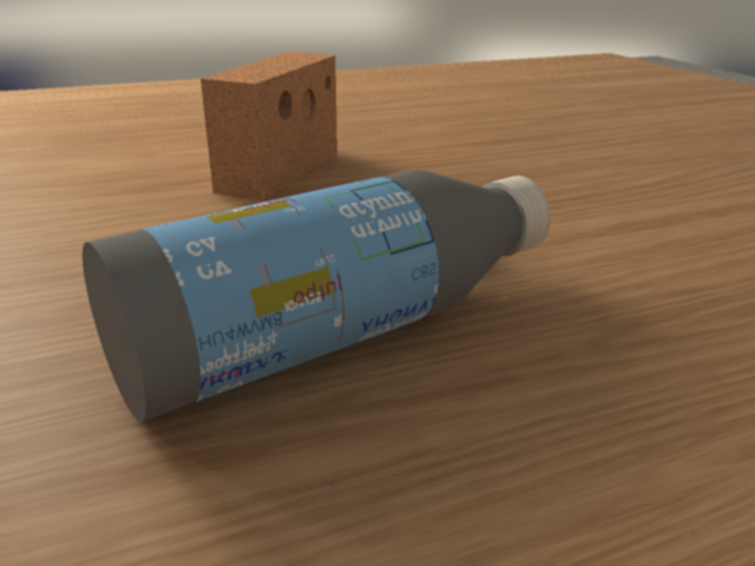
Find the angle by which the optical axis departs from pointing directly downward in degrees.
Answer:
About 62 deg.
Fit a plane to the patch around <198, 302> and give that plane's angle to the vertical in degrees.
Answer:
About 33 deg.
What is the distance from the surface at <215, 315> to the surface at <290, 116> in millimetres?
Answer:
About 211 mm.
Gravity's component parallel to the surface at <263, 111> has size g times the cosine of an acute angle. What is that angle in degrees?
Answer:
About 0 deg.
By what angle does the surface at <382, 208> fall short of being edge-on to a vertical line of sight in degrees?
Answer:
About 62 deg.
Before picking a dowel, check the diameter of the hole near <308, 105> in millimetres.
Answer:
About 18 mm.
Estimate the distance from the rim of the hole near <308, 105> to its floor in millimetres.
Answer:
About 3 mm.
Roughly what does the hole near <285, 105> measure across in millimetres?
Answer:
About 15 mm.
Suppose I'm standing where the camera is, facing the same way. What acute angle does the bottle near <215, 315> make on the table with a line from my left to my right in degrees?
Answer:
About 35 deg.
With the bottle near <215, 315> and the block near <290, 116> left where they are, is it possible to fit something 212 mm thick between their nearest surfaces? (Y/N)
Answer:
N.
